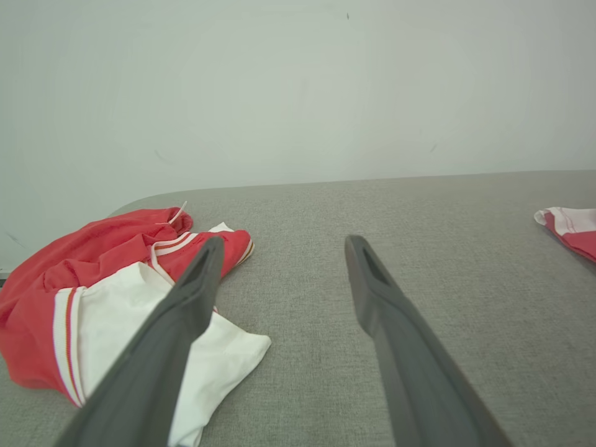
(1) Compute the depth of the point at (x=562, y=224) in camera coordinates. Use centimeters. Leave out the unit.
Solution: 31.0
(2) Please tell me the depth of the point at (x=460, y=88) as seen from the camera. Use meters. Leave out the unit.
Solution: 0.606
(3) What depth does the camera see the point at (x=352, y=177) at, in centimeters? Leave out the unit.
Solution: 68.1
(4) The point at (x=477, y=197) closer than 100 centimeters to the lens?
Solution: Yes.
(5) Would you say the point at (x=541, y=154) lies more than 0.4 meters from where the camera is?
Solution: Yes.
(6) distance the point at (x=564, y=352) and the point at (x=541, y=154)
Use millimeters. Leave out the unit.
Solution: 610
